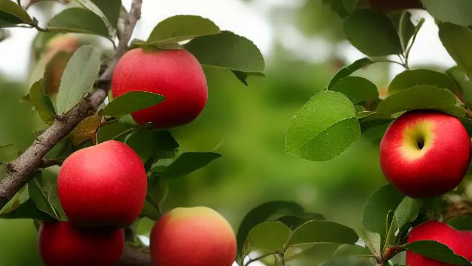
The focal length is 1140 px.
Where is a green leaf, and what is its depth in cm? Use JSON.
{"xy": [227, 52], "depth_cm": 92.6}
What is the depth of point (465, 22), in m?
0.906
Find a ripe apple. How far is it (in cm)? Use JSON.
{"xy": [163, 82], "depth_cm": 88.2}
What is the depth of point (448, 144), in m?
0.853
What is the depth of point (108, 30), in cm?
96.4
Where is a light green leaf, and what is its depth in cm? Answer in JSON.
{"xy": [323, 127], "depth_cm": 83.6}
